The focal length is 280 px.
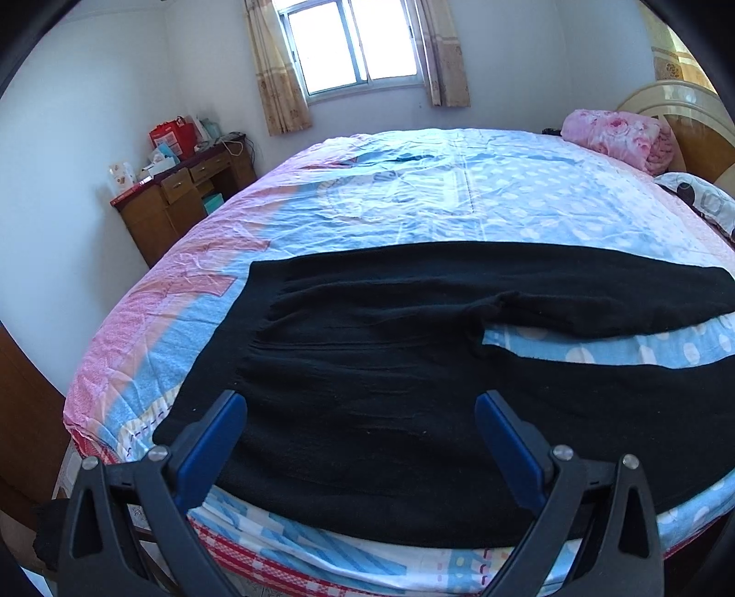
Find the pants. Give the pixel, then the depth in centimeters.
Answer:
(367, 367), 21.1 centimeters

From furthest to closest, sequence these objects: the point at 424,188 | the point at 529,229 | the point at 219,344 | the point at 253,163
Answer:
the point at 253,163, the point at 424,188, the point at 529,229, the point at 219,344

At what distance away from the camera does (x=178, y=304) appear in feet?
1.099

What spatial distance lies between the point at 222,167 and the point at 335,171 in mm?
1690

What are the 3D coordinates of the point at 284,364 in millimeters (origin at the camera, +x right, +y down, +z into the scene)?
(-60, 41, 218)

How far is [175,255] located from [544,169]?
85.8 centimetres

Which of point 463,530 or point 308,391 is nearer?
point 463,530

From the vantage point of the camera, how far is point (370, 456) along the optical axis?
16.2 cm

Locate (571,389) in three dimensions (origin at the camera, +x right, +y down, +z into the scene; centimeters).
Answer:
(15.6, 5.6, 15.7)

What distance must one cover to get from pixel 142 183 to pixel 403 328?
1.926 meters

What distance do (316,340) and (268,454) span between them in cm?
10.8

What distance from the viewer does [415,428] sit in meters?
0.170

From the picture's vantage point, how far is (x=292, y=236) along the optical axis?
439 mm

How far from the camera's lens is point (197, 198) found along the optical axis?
157.6 cm

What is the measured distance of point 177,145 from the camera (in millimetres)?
1577

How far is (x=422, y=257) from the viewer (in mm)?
318

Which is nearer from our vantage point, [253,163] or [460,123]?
[460,123]

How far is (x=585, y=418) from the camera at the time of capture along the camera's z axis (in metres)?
0.140
